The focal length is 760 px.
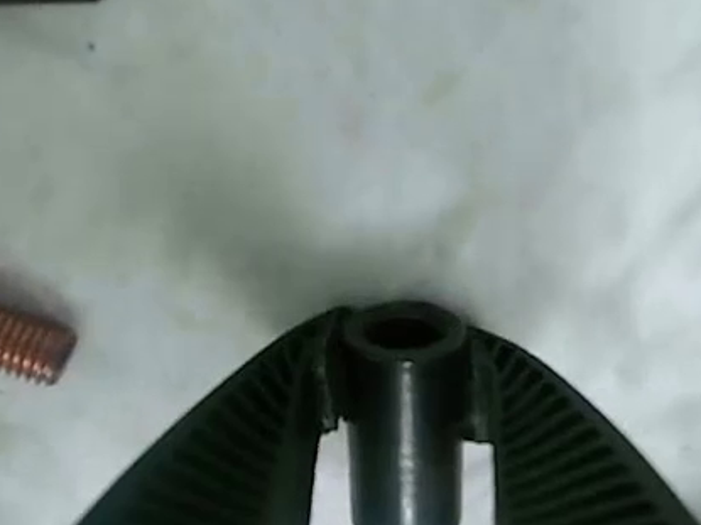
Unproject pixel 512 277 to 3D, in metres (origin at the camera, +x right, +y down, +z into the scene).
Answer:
(0.023, 0.002, 0.108)

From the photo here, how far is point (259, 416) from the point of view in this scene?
103 mm

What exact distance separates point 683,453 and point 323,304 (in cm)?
6.1

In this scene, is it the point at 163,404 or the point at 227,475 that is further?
the point at 163,404

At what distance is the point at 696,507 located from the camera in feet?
0.395

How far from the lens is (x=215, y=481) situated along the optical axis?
9.4 cm

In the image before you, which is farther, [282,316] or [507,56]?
[282,316]

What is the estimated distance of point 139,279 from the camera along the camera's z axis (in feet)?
0.383

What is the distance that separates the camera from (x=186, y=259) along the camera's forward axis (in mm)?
114

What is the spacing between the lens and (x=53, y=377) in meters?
0.122

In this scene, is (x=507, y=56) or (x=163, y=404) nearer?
(x=507, y=56)

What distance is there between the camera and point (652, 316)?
10.8 cm

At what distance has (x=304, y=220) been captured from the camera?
109 mm

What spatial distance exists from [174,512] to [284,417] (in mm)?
18

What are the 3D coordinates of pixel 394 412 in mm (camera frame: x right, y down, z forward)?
(6, 21, 108)

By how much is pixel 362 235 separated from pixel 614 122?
0.038m

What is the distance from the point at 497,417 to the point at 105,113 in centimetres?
6.7
